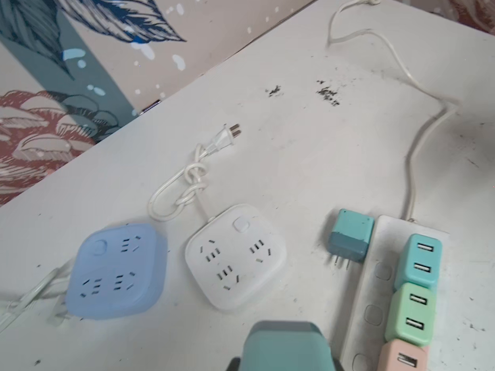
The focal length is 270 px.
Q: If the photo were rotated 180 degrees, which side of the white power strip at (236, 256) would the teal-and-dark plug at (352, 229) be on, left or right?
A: left
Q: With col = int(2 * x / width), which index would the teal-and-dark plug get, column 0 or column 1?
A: column 1
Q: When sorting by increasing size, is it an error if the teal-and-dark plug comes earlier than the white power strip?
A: no
